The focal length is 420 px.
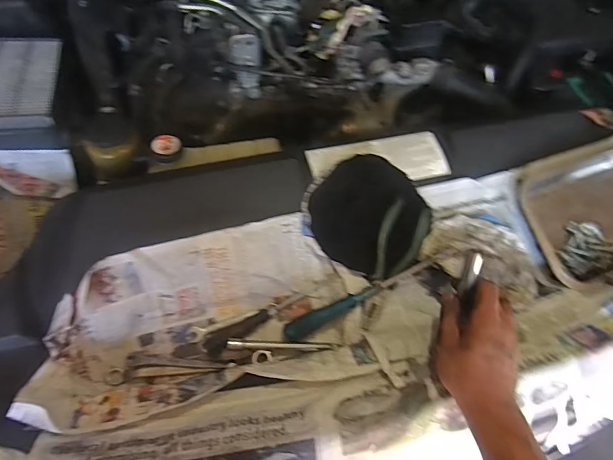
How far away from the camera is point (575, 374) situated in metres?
0.509

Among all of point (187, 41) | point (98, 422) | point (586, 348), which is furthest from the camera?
point (187, 41)

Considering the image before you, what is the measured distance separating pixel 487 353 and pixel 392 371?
4.36 inches

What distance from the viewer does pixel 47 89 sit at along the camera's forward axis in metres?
0.731

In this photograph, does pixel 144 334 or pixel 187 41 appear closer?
pixel 144 334

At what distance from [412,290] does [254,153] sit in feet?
1.036

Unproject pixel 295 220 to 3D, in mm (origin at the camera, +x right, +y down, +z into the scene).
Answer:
(-17, -13, 596)

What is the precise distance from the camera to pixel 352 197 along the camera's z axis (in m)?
0.610

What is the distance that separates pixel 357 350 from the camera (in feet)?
1.744

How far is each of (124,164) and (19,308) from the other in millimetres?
261

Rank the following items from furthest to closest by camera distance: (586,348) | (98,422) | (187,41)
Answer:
(187,41), (586,348), (98,422)

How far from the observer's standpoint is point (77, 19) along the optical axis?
2.656ft

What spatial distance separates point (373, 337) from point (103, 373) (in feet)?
1.196

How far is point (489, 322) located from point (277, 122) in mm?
565

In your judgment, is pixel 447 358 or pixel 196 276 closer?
pixel 447 358

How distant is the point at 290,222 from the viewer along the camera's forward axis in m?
0.592

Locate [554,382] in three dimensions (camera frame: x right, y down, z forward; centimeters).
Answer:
(29.7, 18.3, 50.7)

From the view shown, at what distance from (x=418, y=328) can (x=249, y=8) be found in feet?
2.561

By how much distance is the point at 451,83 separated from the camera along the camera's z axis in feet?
2.622

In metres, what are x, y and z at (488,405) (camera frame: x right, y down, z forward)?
(0.187, 0.181, 0.432)

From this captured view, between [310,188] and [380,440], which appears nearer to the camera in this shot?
[380,440]

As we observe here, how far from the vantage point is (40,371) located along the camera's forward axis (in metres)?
0.492

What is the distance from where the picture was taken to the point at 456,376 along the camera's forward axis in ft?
1.481
